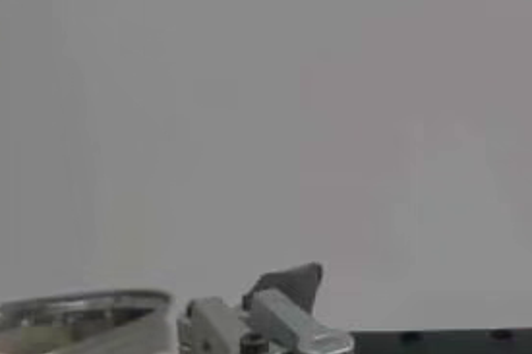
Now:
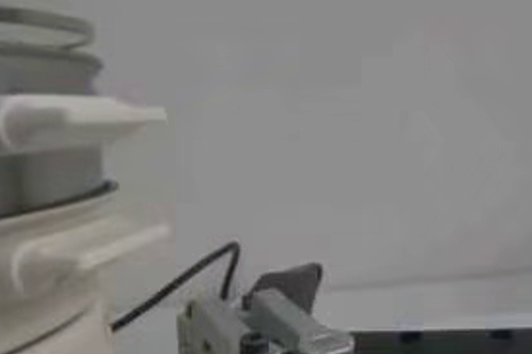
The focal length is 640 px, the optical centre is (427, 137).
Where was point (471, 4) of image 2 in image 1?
[517, 148]
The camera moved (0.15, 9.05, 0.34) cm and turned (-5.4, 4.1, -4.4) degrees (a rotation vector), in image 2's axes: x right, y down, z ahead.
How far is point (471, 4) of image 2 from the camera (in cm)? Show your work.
Same point in image 1: (517, 148)
Lens distortion: small
Without the rotation = (517, 148) rotated by (5.4, -4.1, 4.4) degrees = (472, 93)
Parallax in y = 93 − 4 = 89 px
Pixels from centre = 93 − 137 = -44 px
Depth = (focal length × move down − pixels from centre × move ahead) ÷ parallax = (640 × 9.05 − (-44) × 0.34) ÷ 89 = (5792 − (-14.96)) ÷ 89 = 5806.96 ÷ 89 = 65.2 cm
